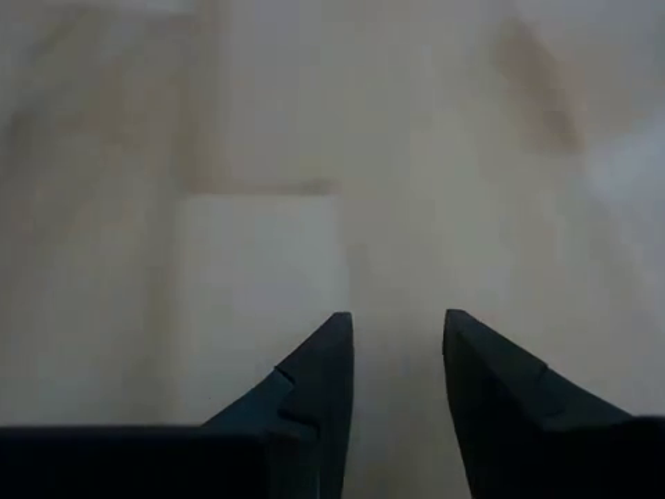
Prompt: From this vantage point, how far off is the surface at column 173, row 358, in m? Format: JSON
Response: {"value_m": 0.104}

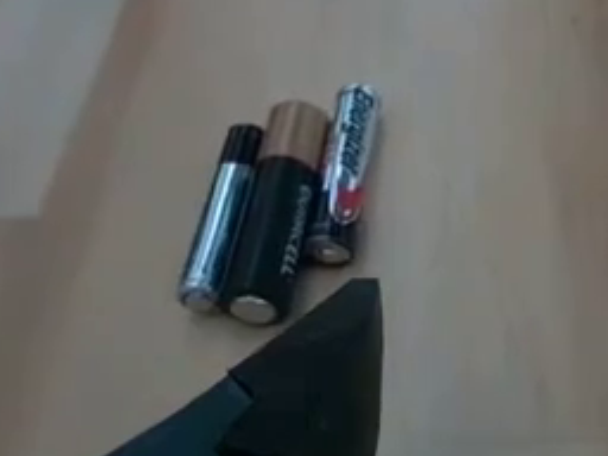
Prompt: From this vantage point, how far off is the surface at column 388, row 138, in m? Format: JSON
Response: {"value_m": 0.173}

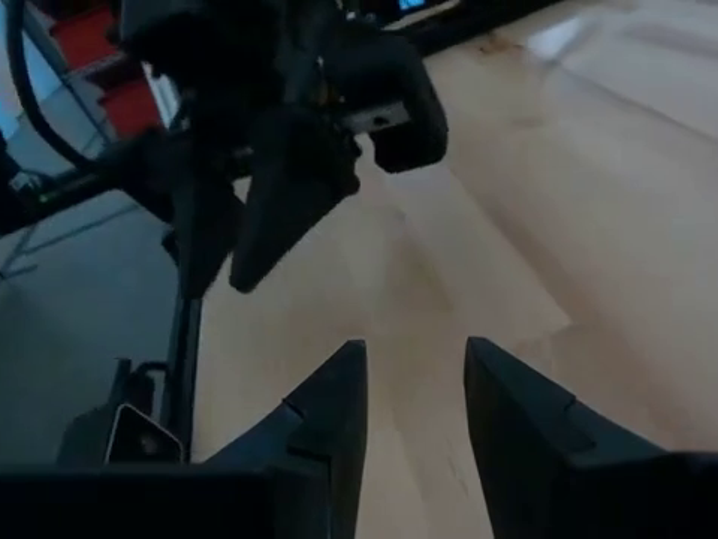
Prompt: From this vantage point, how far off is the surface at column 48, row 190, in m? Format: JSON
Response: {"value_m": 0.558}

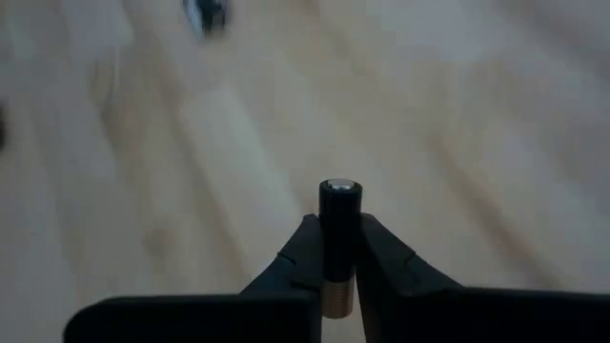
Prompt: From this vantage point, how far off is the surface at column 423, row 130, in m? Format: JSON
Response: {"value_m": 0.196}

